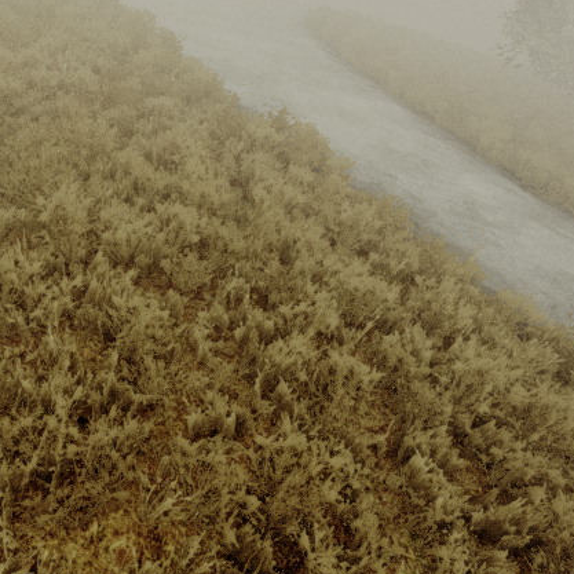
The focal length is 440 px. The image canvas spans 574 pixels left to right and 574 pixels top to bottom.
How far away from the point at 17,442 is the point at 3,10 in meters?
9.48

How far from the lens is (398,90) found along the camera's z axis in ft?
47.9

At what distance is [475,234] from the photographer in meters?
8.35

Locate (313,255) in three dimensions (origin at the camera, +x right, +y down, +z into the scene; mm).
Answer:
(301, -414, 5480)

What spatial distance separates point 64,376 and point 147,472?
0.89m

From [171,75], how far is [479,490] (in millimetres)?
8407

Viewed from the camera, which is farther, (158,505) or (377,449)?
(377,449)

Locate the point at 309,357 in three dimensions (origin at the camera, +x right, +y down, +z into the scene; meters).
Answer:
(0.18, 0.60, 4.06)

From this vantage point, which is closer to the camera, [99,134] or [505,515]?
[505,515]

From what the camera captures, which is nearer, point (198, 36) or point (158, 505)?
point (158, 505)

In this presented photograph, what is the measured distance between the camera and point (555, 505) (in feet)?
11.7

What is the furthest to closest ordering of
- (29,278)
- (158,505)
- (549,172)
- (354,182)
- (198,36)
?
(198,36), (549,172), (354,182), (29,278), (158,505)

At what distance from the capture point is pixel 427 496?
3.68 meters

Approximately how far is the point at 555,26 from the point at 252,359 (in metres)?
23.1

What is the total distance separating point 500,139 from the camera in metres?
13.4

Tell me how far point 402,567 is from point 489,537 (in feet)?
2.88

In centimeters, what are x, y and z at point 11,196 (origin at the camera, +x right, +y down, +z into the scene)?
(-285, -94, 421)

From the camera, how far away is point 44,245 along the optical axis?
3.95 meters

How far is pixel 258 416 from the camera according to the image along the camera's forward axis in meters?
3.79

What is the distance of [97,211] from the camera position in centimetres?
456

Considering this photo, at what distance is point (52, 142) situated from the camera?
4.72m

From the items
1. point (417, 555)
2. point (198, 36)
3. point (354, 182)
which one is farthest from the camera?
point (198, 36)

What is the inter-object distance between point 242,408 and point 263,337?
94 centimetres
